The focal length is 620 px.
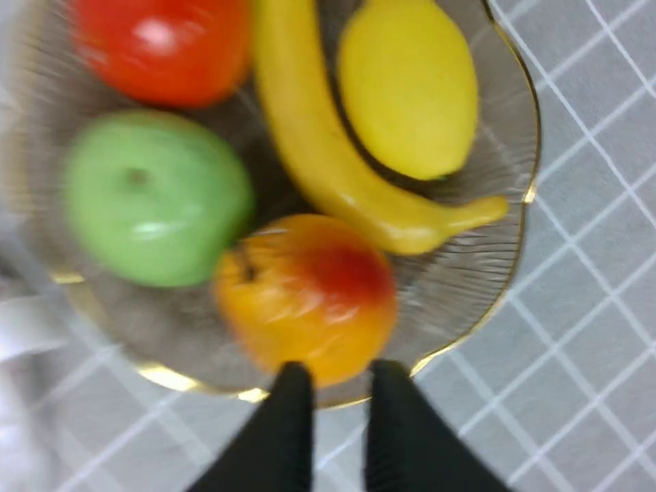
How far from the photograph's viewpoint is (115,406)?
12.26 inches

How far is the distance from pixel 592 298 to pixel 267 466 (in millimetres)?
321

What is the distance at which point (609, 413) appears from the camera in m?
0.35

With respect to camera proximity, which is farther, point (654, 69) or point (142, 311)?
point (654, 69)

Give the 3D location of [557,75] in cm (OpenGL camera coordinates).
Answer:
(13.2, 9.9, -35.9)

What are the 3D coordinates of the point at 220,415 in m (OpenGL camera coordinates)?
(-0.055, -0.088, -0.318)

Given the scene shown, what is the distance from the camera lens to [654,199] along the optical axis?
1.190 ft

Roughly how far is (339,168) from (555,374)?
7.43 inches

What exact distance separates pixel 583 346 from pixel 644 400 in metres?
0.05

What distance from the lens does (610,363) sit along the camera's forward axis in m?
0.36

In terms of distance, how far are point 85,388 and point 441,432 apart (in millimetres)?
264

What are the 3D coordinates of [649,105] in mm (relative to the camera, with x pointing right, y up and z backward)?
(188, 82, -364)

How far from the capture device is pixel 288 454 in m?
0.08

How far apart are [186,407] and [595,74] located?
295 millimetres

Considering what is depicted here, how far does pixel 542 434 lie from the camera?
1.145 feet

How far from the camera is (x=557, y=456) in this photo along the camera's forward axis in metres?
0.35

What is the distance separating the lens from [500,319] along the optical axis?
0.35m

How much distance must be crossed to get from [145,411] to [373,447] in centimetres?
23.7

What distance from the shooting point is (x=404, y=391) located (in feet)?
0.33
